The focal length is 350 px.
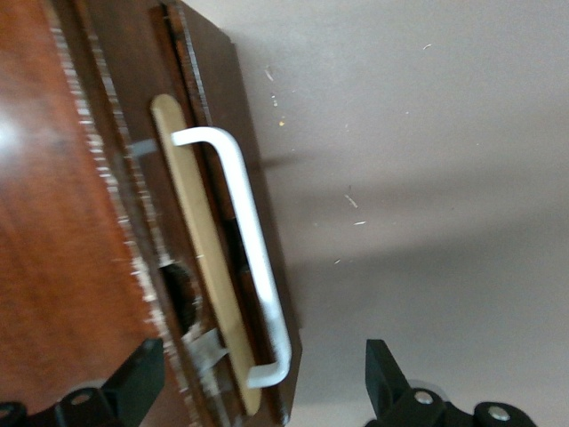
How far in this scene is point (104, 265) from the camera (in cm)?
15.0

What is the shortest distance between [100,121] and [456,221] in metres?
0.309

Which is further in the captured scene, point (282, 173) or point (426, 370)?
point (426, 370)

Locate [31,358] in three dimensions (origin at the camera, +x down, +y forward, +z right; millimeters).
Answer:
(71, 173, -129)

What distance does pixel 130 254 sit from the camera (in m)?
0.147

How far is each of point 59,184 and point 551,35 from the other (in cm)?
36.2

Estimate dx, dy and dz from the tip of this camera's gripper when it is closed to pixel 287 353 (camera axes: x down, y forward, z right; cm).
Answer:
(2.2, 4.8, 1.1)

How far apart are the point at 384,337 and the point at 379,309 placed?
36 mm

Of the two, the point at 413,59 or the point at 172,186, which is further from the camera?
the point at 413,59

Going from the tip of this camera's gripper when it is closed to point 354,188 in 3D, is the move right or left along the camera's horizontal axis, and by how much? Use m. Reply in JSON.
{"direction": "right", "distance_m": 0.075}

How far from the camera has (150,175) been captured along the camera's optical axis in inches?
6.17

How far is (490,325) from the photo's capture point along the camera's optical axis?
0.353 meters

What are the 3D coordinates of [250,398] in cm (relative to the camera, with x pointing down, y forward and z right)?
(11.5, 21.8, -2.3)

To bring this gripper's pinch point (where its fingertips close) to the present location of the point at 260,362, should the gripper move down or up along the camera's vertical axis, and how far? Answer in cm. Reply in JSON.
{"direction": "down", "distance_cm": 3.8}

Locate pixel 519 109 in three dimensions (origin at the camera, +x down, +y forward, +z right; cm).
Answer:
(-9.3, 29.5, 20.1)

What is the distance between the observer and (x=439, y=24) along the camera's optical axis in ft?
0.937

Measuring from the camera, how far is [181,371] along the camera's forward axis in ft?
0.531

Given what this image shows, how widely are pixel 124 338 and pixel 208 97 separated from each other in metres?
0.151

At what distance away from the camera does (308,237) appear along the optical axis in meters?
0.355

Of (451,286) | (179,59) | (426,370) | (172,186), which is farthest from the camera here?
(426,370)

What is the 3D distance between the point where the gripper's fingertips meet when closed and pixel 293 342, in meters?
0.196

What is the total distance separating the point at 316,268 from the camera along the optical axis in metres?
0.364

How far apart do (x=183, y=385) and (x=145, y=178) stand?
9.9 centimetres

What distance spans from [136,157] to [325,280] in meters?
0.259

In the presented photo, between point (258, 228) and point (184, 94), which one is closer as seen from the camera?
point (258, 228)

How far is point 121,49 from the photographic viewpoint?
0.494 ft

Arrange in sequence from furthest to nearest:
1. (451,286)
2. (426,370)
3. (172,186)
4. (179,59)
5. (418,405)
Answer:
(426,370)
(451,286)
(179,59)
(172,186)
(418,405)
